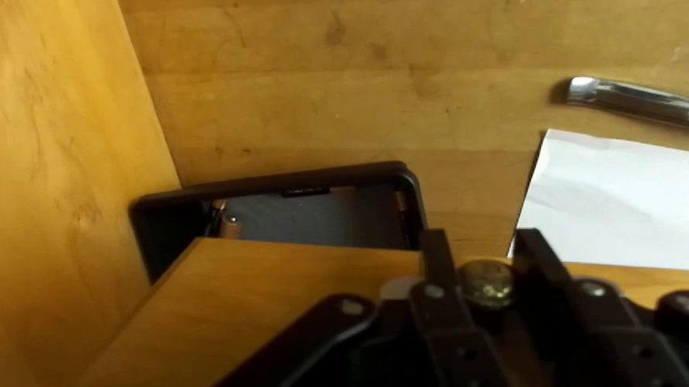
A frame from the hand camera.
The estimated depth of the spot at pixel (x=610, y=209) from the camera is 325 mm.
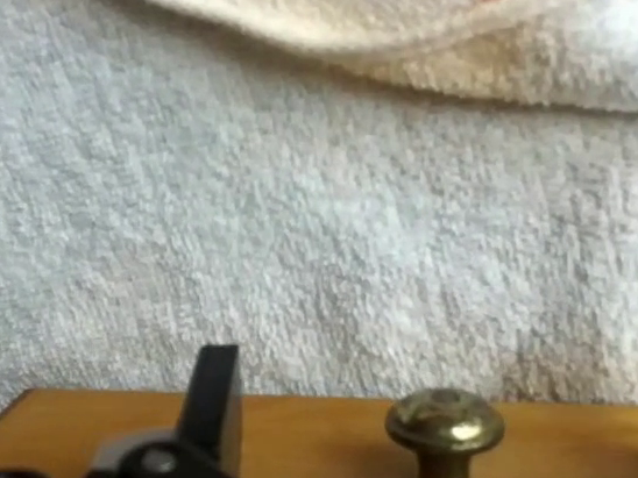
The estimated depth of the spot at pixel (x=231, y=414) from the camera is 135 mm.
